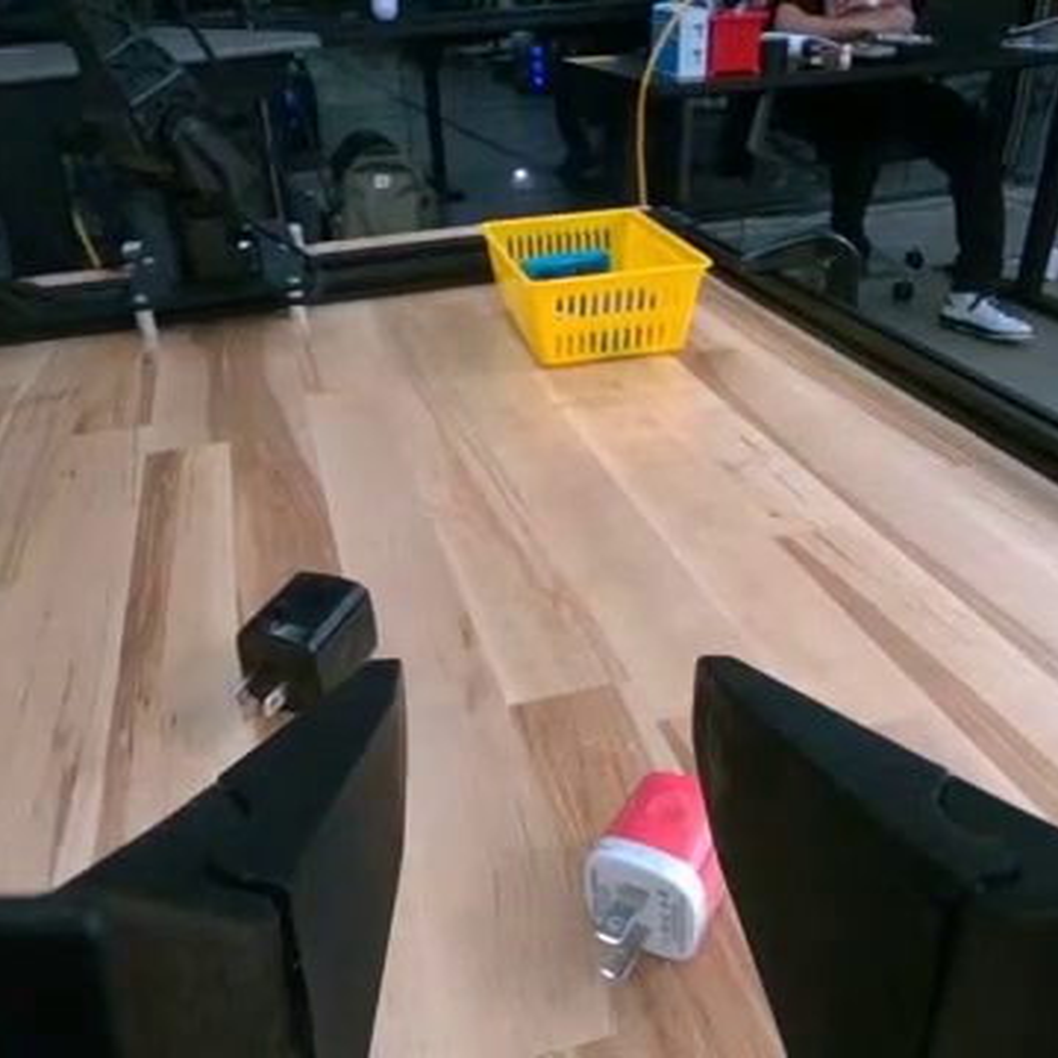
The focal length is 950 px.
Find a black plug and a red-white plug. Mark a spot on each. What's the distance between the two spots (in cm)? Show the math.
Black plug: at (312, 633), depth ~ 31.3 cm
Red-white plug: at (650, 877), depth ~ 22.0 cm
Offset in the image plane ~ 10.5 cm
Depth offset = 31.3 - 22.0 = 9.3 cm
Total distance = sqrt(offset in the image plane**2 + depth offset**2) = sqrt(10.5**2 + 9.3**2) = 14.0 cm
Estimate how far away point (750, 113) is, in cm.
326.2
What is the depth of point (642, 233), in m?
0.694
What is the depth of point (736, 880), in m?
0.093
